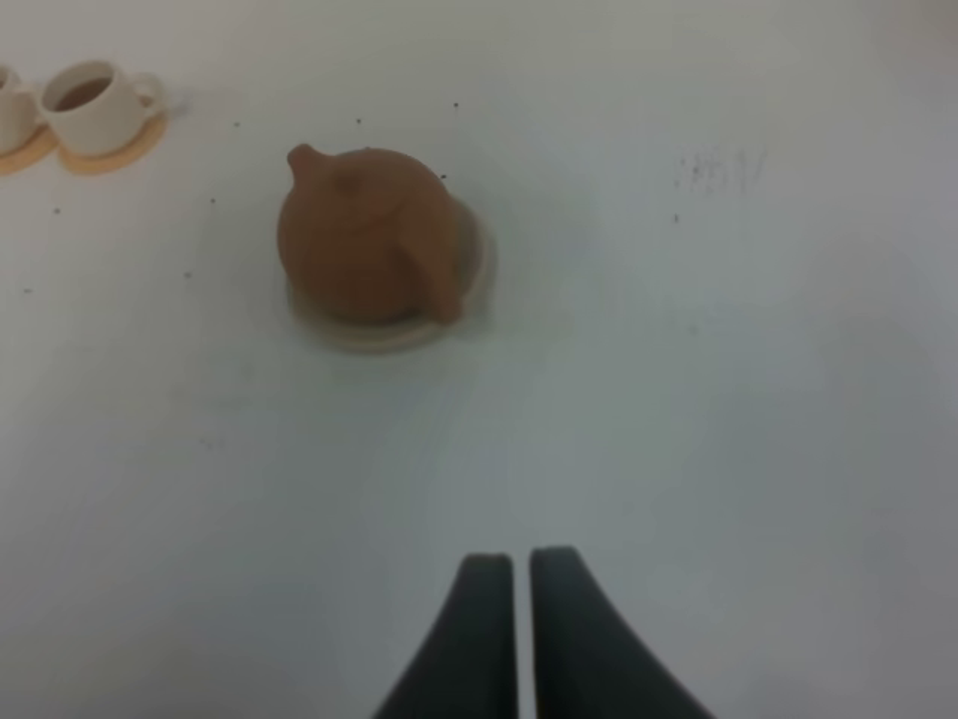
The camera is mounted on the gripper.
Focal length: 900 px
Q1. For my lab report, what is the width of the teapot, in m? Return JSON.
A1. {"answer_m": 0.089}

